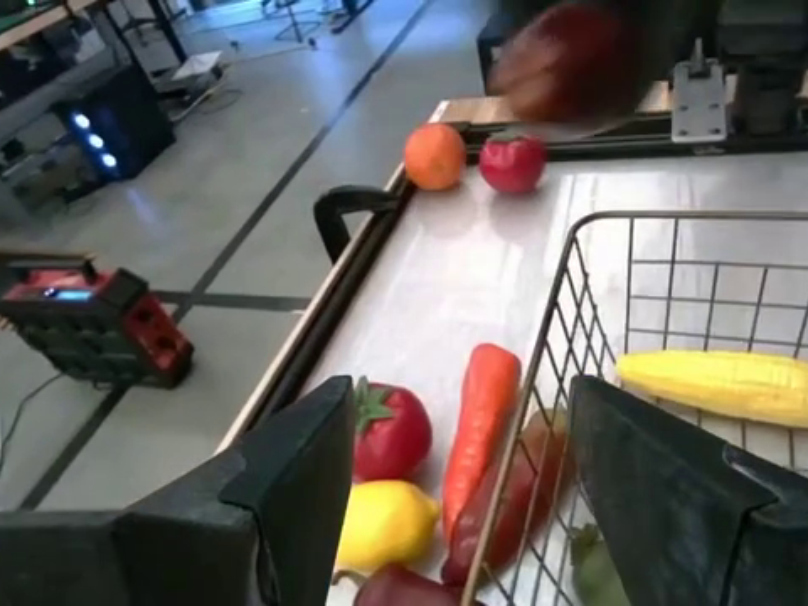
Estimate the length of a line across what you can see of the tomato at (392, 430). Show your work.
True size ~ 5.9 cm
Endpoints: (391, 478), (394, 385)
Size in pixels = sqrt((394 - 391)**2 + (478 - 385)**2) = 93 px
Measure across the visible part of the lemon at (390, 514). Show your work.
True size ~ 4.7 cm
Endpoints: (380, 566), (398, 482)
Size in pixels = sqrt((398 - 380)**2 + (566 - 482)**2) = 86 px
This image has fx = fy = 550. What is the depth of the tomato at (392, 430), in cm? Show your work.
Depth = focal length * true size / size in pixels = 550 * 5.9 / 93 = 34.9 cm
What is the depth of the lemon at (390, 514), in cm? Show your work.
Depth = focal length * true size / size in pixels = 550 * 4.7 / 86 = 30.1 cm
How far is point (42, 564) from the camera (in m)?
0.036
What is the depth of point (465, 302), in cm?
49.4
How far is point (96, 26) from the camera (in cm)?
321.7
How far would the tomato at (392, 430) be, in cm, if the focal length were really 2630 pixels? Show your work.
Depth = focal length * true size / size in pixels = 2630 * 5.9 / 93 = 166.8 cm
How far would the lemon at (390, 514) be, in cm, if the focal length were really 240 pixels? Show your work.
Depth = focal length * true size / size in pixels = 240 * 4.7 / 86 = 13.1 cm
